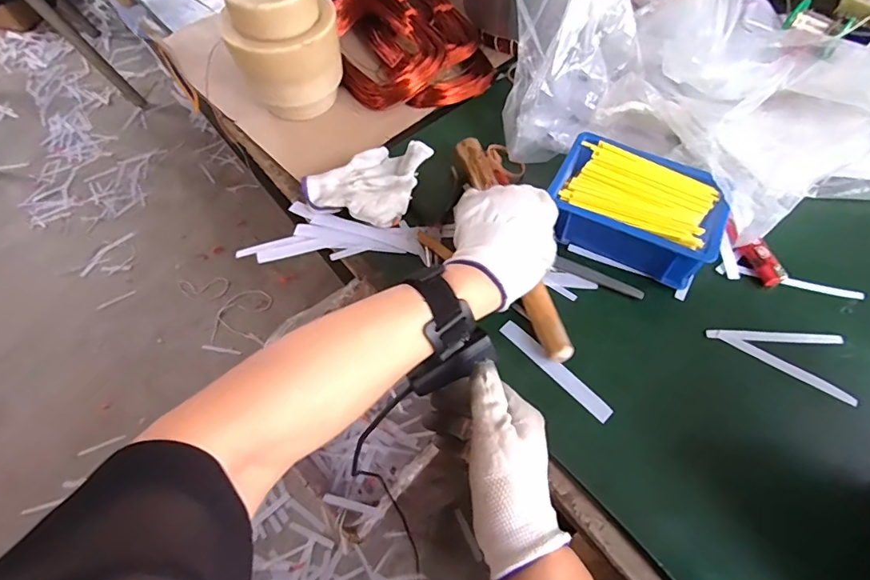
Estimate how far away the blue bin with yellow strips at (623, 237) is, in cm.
41.6
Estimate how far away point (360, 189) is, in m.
0.436
